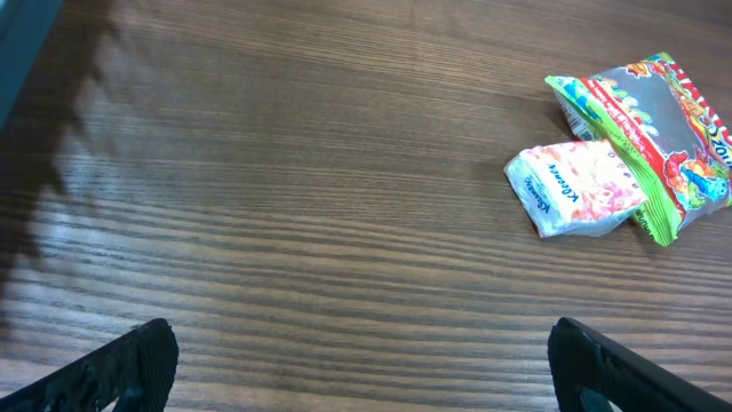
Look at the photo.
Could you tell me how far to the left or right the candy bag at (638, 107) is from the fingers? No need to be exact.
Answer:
For the candy bag at (638, 107): 0.19 m to the right.
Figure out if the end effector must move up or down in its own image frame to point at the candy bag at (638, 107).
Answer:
Up, in the camera frame.
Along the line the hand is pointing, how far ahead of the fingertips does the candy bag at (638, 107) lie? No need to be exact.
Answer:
Approx. 0.19 m.
